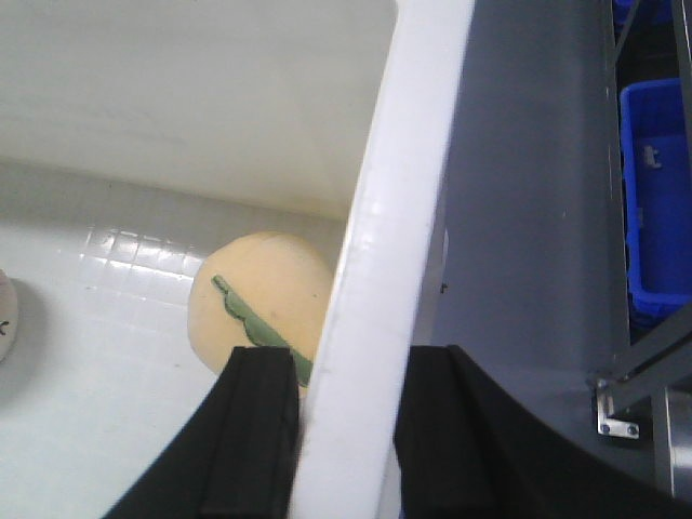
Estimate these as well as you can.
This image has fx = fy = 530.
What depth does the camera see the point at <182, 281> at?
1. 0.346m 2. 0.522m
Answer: 1
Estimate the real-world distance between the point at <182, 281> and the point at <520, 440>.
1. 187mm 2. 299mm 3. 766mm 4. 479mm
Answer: 2
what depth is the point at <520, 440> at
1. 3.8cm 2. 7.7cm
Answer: 2
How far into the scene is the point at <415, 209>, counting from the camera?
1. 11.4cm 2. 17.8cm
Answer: 1
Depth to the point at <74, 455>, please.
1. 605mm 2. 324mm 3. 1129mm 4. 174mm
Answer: 2
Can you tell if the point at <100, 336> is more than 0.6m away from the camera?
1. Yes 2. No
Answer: 2
